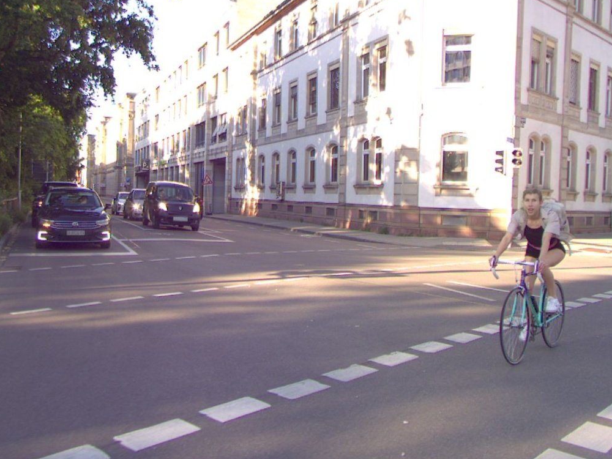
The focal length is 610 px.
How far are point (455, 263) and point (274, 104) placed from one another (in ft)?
82.9

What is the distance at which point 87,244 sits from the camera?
48.3ft

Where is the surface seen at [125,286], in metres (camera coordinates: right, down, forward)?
(-2.73, 0.83, 8.93)

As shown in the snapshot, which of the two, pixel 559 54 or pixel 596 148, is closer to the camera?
pixel 559 54

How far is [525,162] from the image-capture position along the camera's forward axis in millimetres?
24276

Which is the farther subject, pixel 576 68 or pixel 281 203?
pixel 281 203

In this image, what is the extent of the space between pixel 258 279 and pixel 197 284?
1.11m

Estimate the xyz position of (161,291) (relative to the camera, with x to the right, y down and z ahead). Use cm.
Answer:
(-206, 85, 850)

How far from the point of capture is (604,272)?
45.3 feet

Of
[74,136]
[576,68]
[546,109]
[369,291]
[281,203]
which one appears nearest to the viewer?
[369,291]

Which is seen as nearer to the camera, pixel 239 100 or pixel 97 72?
pixel 97 72

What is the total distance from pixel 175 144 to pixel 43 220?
51716 millimetres

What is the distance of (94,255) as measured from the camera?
41.1ft

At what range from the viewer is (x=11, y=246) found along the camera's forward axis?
1361 cm

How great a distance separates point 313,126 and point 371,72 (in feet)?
20.9

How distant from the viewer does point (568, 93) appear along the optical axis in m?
26.9

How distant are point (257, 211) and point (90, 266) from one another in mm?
29304

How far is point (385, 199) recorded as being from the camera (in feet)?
84.0

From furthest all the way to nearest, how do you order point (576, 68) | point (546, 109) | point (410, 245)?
point (576, 68) → point (546, 109) → point (410, 245)

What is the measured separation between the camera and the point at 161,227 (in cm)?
2199

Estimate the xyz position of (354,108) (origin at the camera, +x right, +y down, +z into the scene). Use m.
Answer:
(2.12, -5.26, 27.88)

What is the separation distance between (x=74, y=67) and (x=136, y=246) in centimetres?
1629

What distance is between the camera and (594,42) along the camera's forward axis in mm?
29499
